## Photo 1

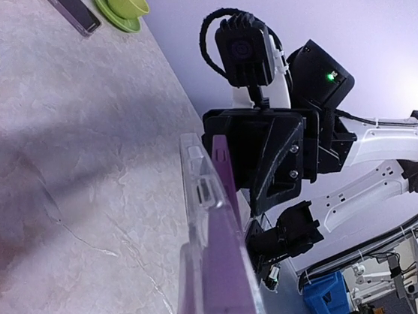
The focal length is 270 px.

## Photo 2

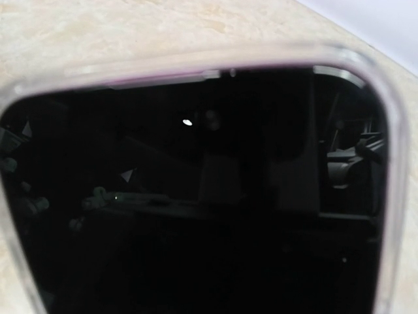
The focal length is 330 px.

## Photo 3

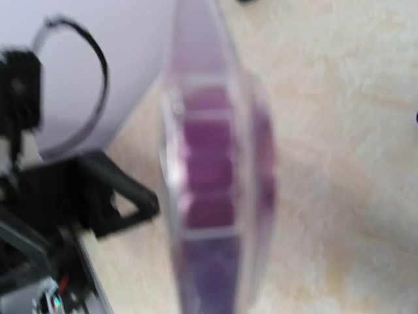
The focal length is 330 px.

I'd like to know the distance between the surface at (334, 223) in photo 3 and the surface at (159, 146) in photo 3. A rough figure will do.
The distance separating the surface at (334, 223) in photo 3 and the surface at (159, 146) in photo 3 is roughly 13 inches.
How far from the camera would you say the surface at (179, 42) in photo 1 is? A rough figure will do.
Relative to the camera, the surface at (179, 42) in photo 1 sits at a depth of 28 inches.
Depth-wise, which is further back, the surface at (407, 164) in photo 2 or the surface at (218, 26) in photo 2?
Of the pair the surface at (407, 164) in photo 2 and the surface at (218, 26) in photo 2, the one farther out is the surface at (218, 26) in photo 2.
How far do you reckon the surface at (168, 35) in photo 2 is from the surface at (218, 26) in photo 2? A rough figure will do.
The real-world distance between the surface at (168, 35) in photo 2 and the surface at (218, 26) in photo 2 is approximately 3 inches.
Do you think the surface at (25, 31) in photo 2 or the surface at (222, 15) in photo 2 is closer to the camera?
Between the surface at (222, 15) in photo 2 and the surface at (25, 31) in photo 2, the nearer to the camera turns out to be the surface at (25, 31) in photo 2.
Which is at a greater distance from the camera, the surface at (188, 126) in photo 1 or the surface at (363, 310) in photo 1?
Between the surface at (188, 126) in photo 1 and the surface at (363, 310) in photo 1, the more distant from the lens is the surface at (363, 310) in photo 1.
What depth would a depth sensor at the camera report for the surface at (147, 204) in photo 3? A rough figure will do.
The surface at (147, 204) in photo 3 lies at roughly 8 inches from the camera.
